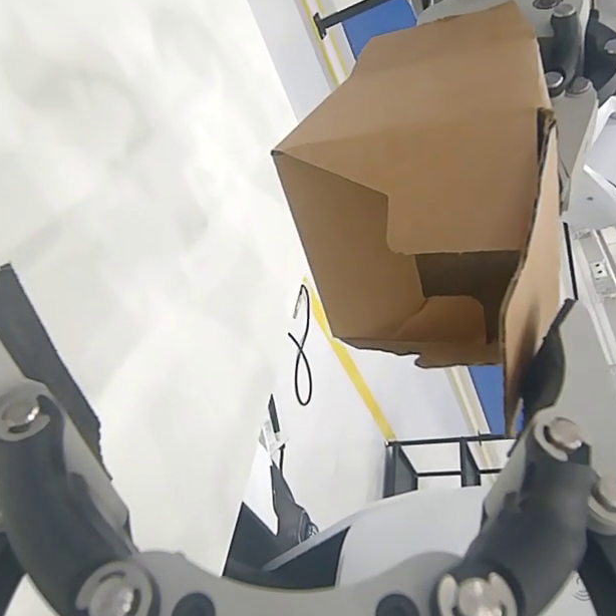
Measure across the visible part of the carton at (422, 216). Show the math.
Actual size: about 7.7 cm
Opposite edges: (303, 247), (558, 183)
Size in the image = sqrt((558 - 303)^2 + (247 - 183)^2) = 263 px
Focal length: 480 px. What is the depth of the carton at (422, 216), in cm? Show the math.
Distance from the camera = focal length * actual size / size in the image = 480 * 7.7 / 263 = 14.1 cm
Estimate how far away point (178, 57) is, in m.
0.419
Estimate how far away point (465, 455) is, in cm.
236.9
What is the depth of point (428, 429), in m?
3.240
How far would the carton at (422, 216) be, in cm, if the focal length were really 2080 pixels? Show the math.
Distance from the camera = focal length * actual size / size in the image = 2080 * 7.7 / 263 = 60.9 cm
